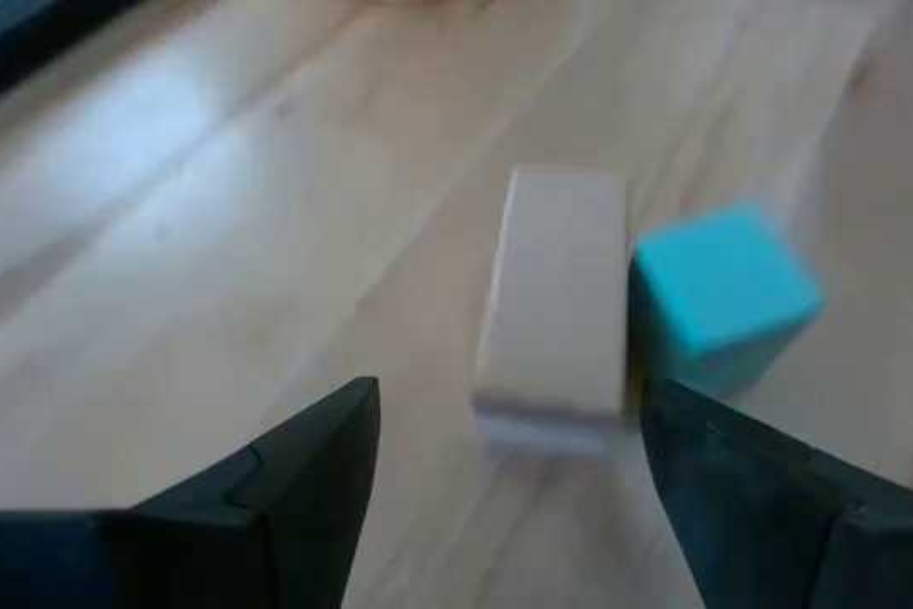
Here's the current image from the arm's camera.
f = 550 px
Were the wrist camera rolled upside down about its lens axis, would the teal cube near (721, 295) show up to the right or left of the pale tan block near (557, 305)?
left
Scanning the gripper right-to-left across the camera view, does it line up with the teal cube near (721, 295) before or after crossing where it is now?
before
